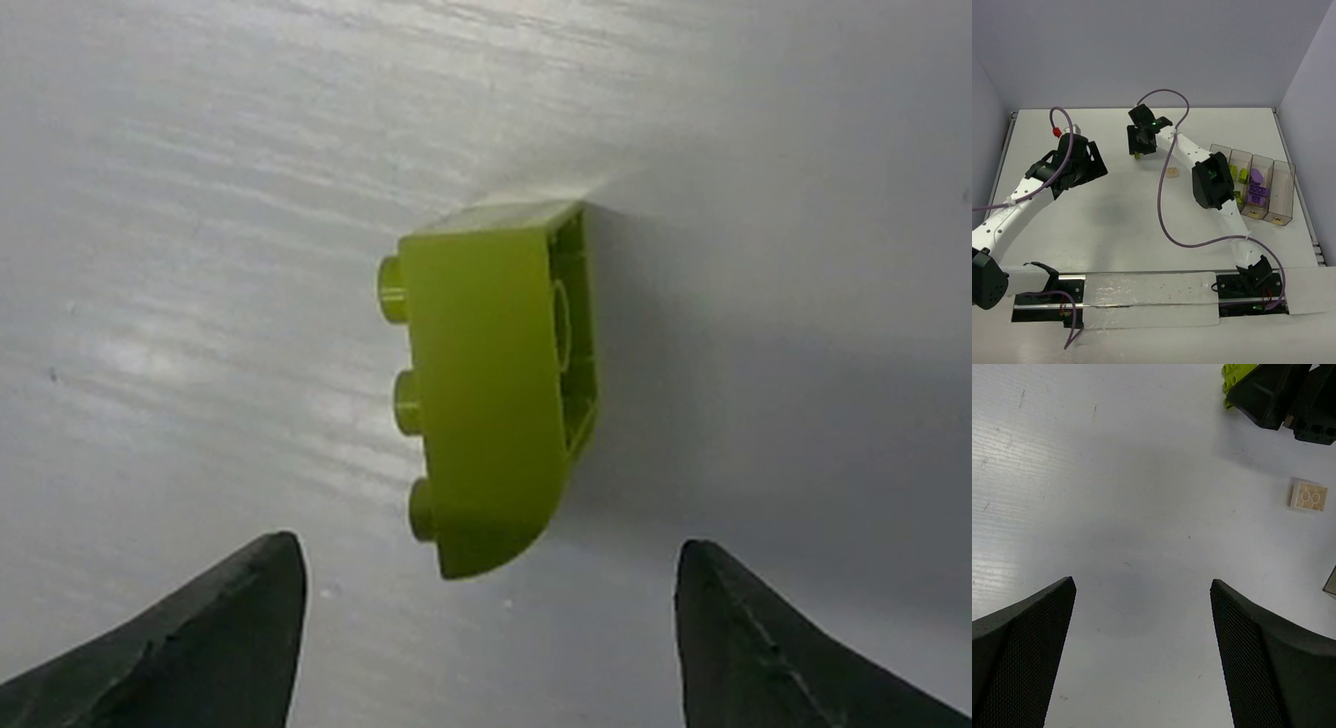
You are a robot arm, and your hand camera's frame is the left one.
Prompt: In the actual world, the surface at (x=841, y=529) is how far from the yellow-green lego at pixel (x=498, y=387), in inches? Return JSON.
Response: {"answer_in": 2.4}

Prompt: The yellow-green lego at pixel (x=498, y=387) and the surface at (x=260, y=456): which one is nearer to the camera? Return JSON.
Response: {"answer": "yellow-green lego at pixel (x=498, y=387)"}

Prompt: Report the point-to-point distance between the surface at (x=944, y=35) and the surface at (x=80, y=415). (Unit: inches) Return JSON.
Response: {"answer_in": 5.7}

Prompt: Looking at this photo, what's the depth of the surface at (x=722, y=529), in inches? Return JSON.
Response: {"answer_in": 6.7}

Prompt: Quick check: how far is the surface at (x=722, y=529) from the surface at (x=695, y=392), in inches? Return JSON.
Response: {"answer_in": 0.9}

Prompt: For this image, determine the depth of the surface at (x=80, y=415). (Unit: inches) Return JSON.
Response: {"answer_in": 7.6}

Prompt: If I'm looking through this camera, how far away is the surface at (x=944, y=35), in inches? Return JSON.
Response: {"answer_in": 5.8}

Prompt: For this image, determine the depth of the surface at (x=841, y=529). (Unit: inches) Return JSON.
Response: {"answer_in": 6.5}

